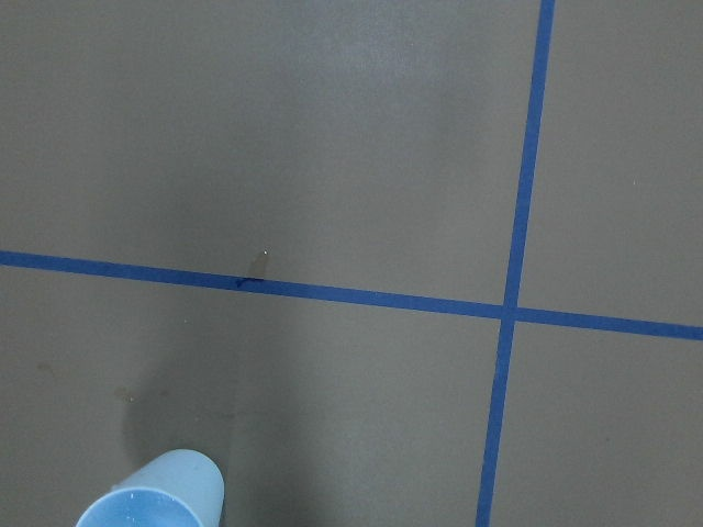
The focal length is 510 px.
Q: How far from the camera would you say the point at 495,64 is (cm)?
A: Around 35 cm
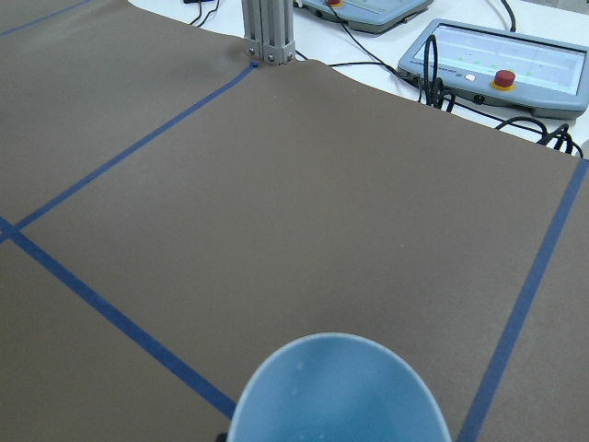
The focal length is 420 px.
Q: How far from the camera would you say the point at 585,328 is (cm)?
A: Around 31 cm
